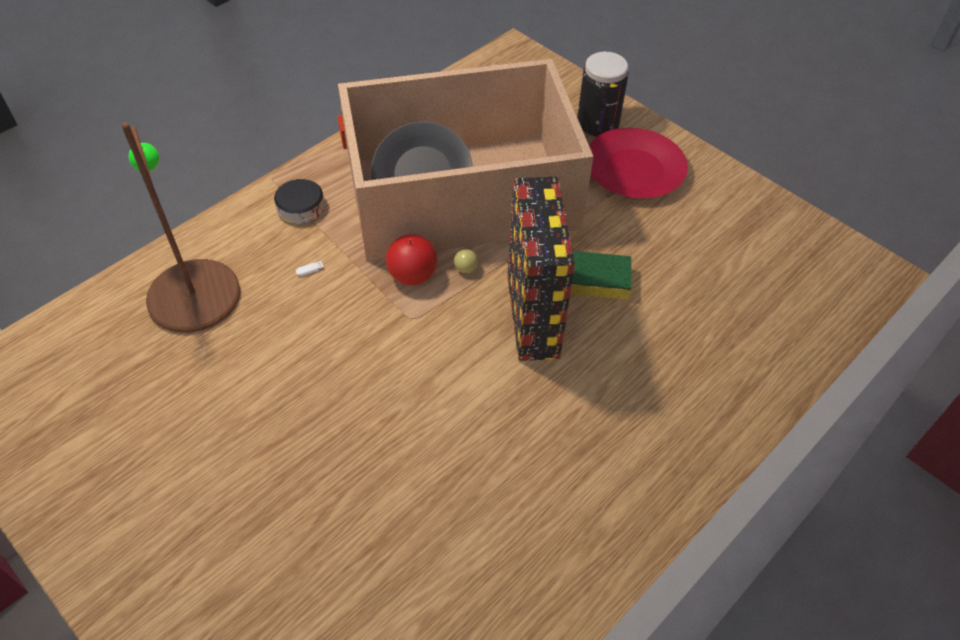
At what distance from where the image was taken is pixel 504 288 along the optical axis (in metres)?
1.419

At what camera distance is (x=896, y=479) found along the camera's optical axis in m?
2.096

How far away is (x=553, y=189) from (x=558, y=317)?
0.186 meters

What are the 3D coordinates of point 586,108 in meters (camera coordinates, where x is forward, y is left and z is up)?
(1.605, -0.200, 0.398)

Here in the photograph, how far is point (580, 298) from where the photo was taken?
4.622 feet

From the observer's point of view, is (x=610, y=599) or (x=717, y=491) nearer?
(x=610, y=599)

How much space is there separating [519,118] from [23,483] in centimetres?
101.7

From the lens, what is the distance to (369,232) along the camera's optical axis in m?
1.396

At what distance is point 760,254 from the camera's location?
1.473 metres

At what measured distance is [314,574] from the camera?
44.16 inches

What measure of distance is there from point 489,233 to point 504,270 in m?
0.070

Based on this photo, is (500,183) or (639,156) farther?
(639,156)

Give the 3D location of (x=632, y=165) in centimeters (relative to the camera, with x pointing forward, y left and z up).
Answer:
(159.6, -28.5, 28.9)

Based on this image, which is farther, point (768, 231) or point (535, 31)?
point (535, 31)

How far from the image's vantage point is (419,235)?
4.679 feet

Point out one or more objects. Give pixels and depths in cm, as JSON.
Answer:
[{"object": "jar", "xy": [602, 93], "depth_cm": 156.2}, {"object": "ball", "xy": [465, 261], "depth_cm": 140.6}]

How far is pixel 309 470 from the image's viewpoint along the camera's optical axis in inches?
47.74

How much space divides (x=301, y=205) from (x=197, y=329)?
0.932 ft
